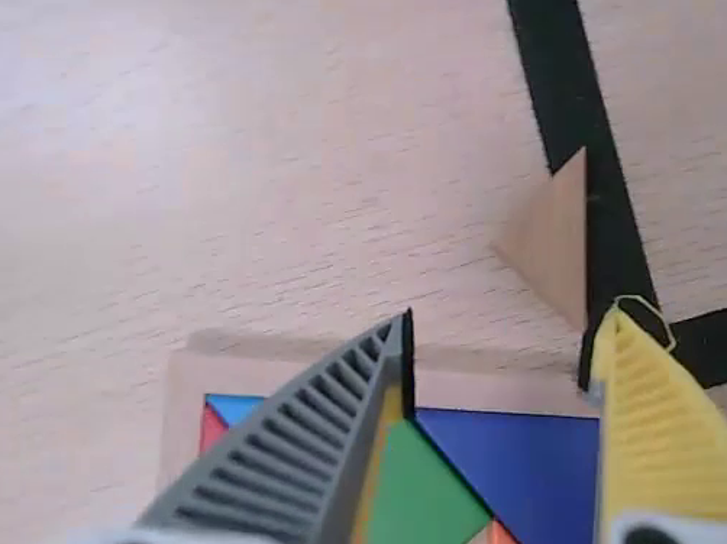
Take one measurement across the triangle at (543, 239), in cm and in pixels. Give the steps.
Physical span ~ 2.3 cm
Opposite edges: (496, 239), (584, 239)
Span in the image = 584 - 496 = 88 px
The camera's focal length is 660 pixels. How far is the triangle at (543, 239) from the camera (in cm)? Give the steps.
Distance from the camera = focal length * physical span / span in the image = 660 * 2.3 / 88 = 17.2 cm
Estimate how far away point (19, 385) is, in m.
0.172
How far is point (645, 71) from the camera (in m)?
0.177
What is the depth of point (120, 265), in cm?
17.4
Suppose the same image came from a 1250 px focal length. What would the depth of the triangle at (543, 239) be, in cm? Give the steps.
Distance from the camera = focal length * physical span / span in the image = 1250 * 2.3 / 88 = 32.7 cm
